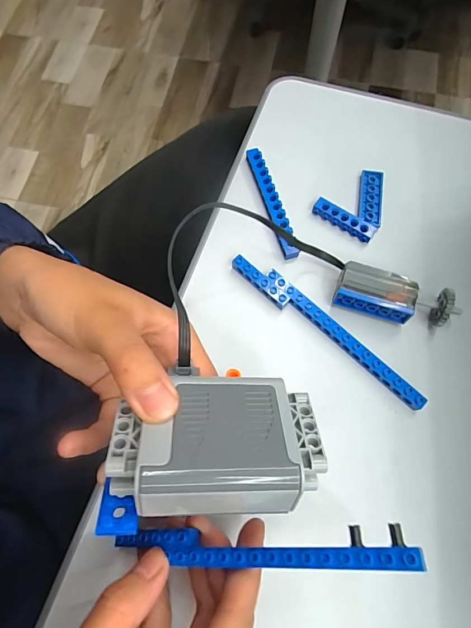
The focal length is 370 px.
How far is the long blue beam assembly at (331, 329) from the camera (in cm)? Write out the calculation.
Edges: (236, 256), (419, 409)
Physical size ≈ 15.6 cm
Size in pixels = sqrt((419 - 236)^2 + (409 - 256)^2) = 239 px
Distance from the camera = focal length * physical size / size in pixels = 370 * 15.6 / 239 = 24.2 cm
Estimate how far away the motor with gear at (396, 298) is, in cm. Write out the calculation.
Edges: (338, 280), (459, 315)
Physical size ≈ 8.2 cm
Size in pixels = sqrt((459 - 338)^2 + (315 - 280)^2) = 126 px
Distance from the camera = focal length * physical size / size in pixels = 370 * 8.2 / 126 = 24.1 cm
